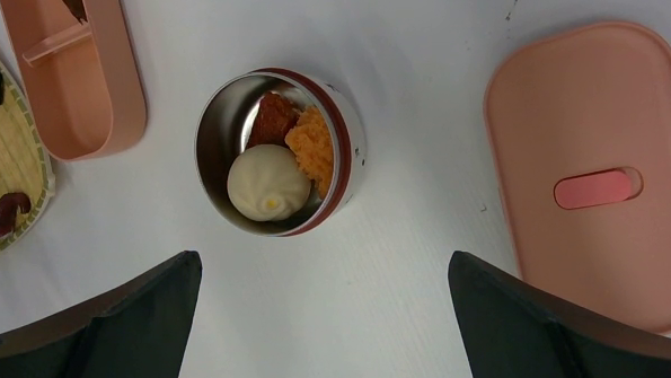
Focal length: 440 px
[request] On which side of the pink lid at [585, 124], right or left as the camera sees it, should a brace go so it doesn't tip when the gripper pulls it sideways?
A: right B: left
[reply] B: left
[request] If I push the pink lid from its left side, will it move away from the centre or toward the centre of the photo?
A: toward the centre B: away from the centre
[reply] B: away from the centre
